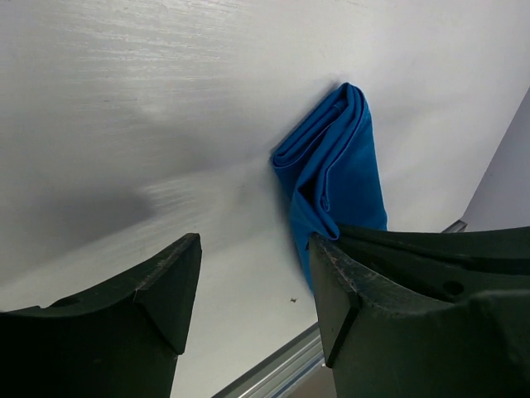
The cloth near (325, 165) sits 2.6 inches from the gripper's fingertips.
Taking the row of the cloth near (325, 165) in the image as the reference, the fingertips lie below it.
